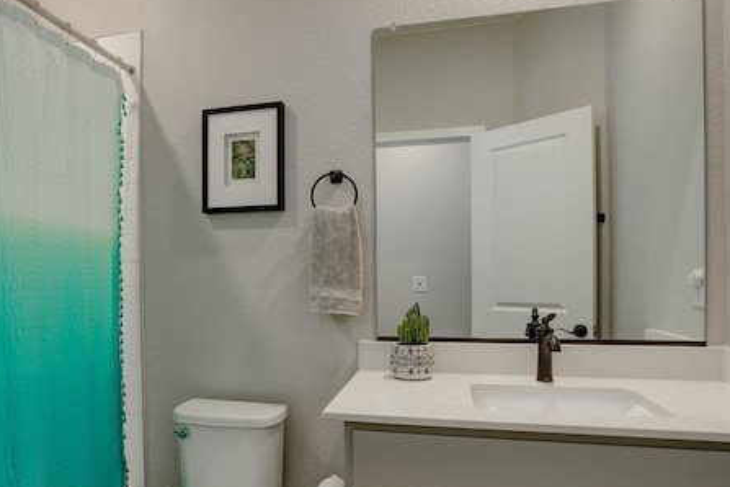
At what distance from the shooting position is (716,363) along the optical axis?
1.64 metres

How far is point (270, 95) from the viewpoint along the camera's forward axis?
190cm

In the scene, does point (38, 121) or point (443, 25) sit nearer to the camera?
point (38, 121)

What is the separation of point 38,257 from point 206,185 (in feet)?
2.22

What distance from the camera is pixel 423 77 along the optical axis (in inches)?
71.7

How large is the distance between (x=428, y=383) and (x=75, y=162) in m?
1.31

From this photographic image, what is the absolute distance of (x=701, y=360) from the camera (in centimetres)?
164

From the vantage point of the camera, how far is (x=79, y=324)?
5.07 feet

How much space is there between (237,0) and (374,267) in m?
1.12

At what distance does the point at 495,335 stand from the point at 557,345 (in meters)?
0.21

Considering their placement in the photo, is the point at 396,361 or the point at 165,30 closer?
the point at 396,361

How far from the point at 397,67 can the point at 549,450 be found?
128cm

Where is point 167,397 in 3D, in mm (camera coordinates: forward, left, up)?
(1879, 765, -596)

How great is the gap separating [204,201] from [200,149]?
21 cm

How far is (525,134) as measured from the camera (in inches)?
69.3

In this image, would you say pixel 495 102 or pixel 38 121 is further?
pixel 495 102

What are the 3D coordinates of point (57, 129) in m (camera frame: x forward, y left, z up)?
(1.50, 0.93, 0.34)

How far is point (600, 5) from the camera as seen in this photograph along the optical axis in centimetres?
177

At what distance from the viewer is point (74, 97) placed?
1587 millimetres

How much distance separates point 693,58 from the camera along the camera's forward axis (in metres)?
1.72

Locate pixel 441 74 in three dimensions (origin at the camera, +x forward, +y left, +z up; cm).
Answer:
(182, -24, 56)
